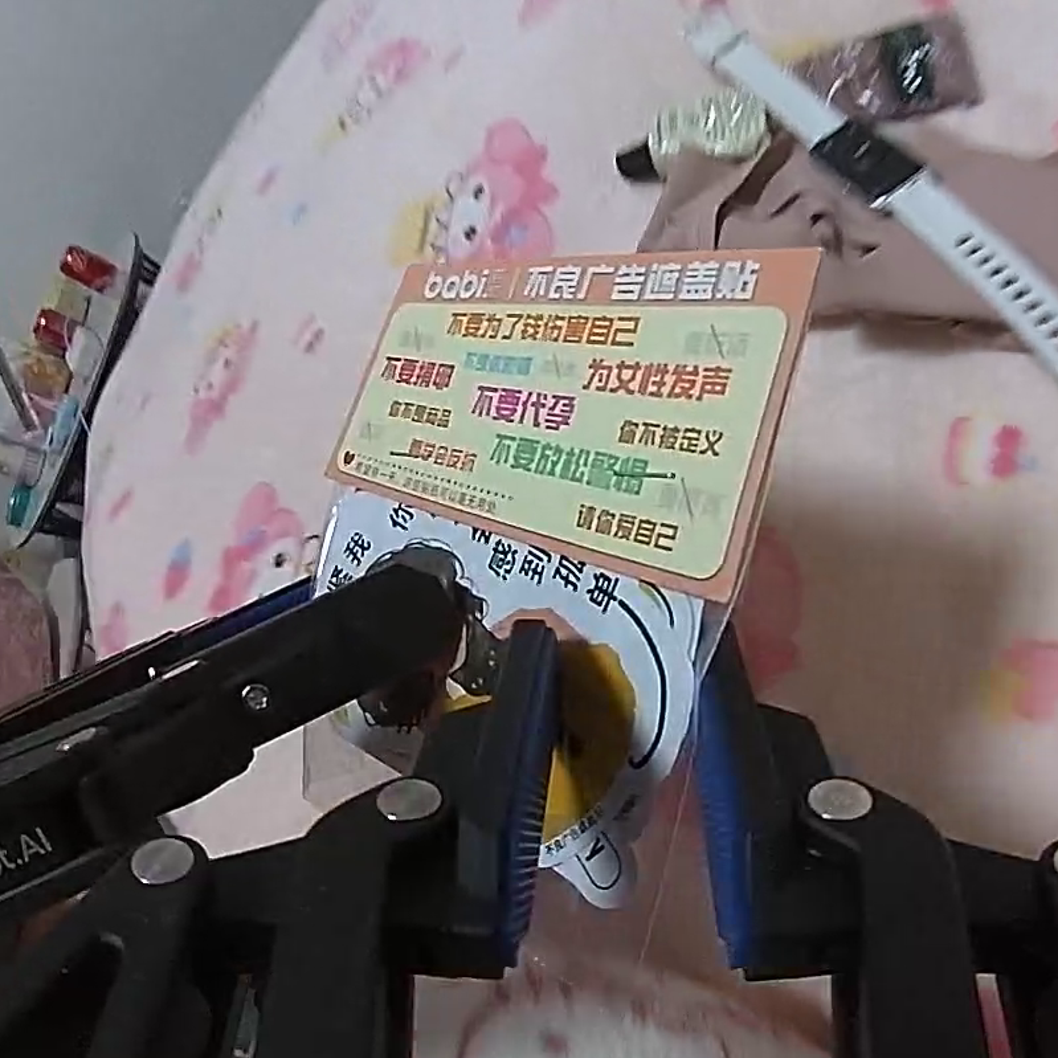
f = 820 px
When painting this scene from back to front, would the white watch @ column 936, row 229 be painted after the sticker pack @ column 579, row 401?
no
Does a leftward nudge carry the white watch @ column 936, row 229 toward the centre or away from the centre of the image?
toward the centre
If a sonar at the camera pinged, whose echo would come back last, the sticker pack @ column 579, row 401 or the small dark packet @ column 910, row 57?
the small dark packet
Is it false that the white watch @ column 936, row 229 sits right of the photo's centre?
no
